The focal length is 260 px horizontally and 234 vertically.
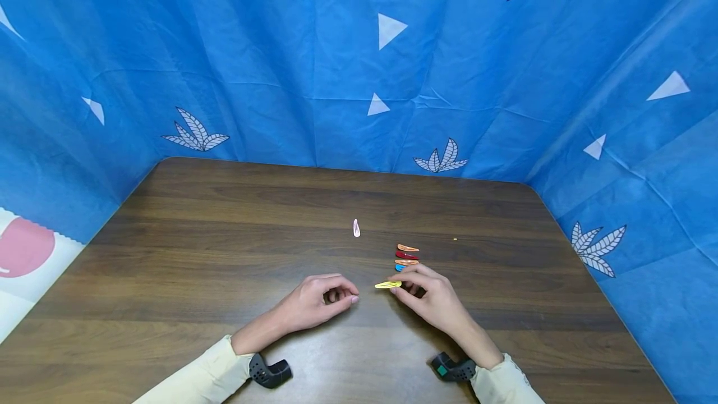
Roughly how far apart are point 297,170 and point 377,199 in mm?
225

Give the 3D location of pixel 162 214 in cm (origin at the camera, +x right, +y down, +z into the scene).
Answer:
(-40.8, 2.8, 53.2)

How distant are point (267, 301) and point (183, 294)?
5.41 inches

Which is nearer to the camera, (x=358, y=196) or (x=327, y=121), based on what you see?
(x=327, y=121)

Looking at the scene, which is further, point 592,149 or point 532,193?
point 532,193

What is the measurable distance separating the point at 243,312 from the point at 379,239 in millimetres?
289

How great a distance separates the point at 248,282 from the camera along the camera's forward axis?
0.46 meters

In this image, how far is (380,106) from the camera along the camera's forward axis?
0.55 metres

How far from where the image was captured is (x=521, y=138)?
63.1 centimetres

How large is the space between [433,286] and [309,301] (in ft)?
0.64

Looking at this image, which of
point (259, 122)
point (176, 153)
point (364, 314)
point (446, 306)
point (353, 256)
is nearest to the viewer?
point (446, 306)

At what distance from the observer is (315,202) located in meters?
0.60

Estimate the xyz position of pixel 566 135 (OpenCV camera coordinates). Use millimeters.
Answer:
(509, -183, 635)

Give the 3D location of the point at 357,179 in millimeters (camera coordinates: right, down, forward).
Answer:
(-7, -65, 682)

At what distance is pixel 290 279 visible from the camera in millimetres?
471

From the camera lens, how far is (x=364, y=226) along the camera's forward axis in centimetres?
57.1

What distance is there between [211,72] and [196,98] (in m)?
0.09

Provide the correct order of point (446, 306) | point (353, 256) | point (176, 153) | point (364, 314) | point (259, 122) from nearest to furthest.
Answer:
point (446, 306), point (364, 314), point (353, 256), point (259, 122), point (176, 153)

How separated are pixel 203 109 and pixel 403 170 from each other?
499 mm

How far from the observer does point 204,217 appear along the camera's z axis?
21.35 inches

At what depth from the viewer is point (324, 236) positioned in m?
0.55

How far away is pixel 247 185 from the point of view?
61.9 centimetres
